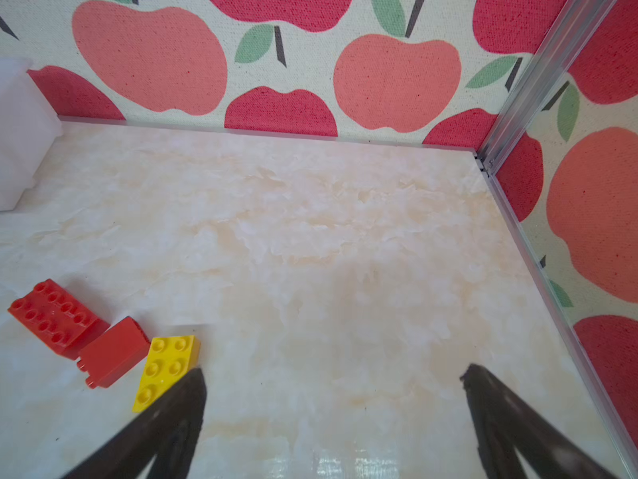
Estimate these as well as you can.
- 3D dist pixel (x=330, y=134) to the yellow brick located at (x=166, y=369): 36.9 cm
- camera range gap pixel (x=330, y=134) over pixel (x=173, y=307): 18.4 cm
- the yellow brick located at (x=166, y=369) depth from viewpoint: 21.1 cm
